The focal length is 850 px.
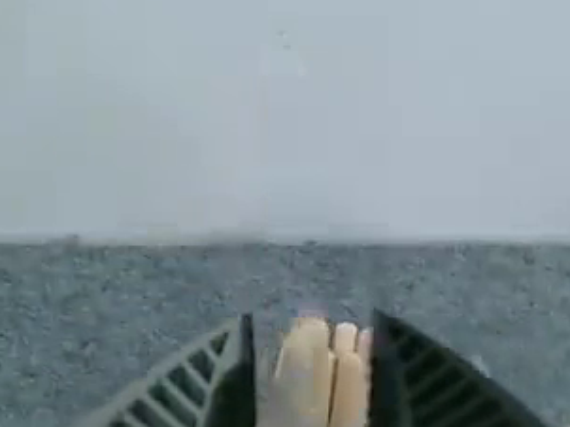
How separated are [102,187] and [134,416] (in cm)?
33.1

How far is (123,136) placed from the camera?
40.7cm

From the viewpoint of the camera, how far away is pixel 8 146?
39.0 cm

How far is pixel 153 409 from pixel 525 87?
41.0cm

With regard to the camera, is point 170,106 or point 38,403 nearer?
point 38,403

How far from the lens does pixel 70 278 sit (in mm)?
412

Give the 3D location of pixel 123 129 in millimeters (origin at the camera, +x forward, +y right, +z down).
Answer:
(404, -76, -40)

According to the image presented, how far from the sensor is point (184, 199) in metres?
0.450

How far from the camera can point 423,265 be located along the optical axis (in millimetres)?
516

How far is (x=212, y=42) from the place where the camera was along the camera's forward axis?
0.385m

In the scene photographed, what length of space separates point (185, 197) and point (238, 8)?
114mm

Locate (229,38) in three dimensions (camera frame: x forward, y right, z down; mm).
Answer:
(386, -25, -79)

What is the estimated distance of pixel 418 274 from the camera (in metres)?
0.506

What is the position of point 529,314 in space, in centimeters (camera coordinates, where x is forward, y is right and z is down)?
(51.9, 15.0, 6.2)

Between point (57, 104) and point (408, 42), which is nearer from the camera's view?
point (57, 104)

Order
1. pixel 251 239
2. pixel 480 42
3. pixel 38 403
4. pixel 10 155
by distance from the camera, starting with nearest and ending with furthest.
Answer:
pixel 38 403, pixel 10 155, pixel 480 42, pixel 251 239

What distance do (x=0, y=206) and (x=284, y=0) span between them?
16.6cm

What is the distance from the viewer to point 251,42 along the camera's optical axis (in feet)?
1.286

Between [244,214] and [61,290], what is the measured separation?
113mm

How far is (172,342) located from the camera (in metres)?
0.408

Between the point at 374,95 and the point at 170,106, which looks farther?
the point at 374,95

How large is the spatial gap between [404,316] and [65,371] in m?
0.192

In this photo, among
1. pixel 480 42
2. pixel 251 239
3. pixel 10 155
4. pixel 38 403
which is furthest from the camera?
pixel 251 239
